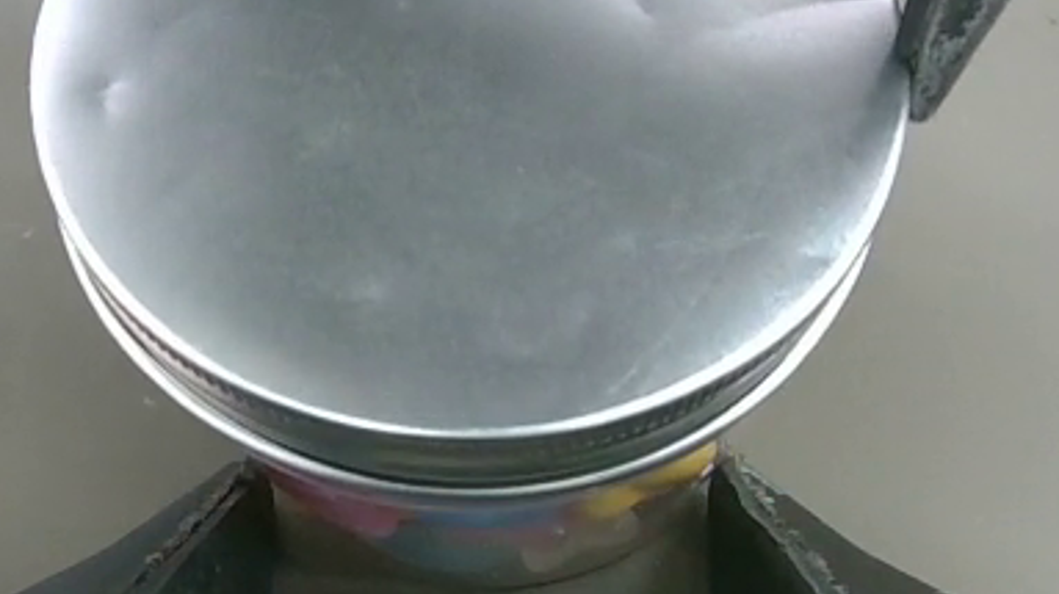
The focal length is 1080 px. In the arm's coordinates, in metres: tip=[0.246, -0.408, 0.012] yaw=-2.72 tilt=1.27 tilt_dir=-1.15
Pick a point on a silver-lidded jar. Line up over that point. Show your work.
Silver-lidded jar: at (474, 87)
Going straight down, the gripper lands at: (485, 491)
Gap right in the picture ≈ 0.001 m
Gap up in the picture ≈ 0.019 m
Picture right, in the arm's axes = (cos(yaw), sin(yaw)) = (cos(-2.72), sin(-2.72)) = (-0.912, -0.409)
Picture up, in the arm's axes = (-sin(yaw), cos(yaw)) = (0.409, -0.912)
Move = gap right × picture right + gap up × picture up = 0.001 × (-0.912, -0.409) + 0.019 × (0.409, -0.912) = (0.007, -0.018) m
Goal = tip + move = (0.246, -0.408) + (0.007, -0.018) = (0.253, -0.426) m
Length of the move = √(0.007² + (-0.018)²) = 0.019 m
Lined up before the move (within 0.02 m)? 0.019 < 0.02, so yes
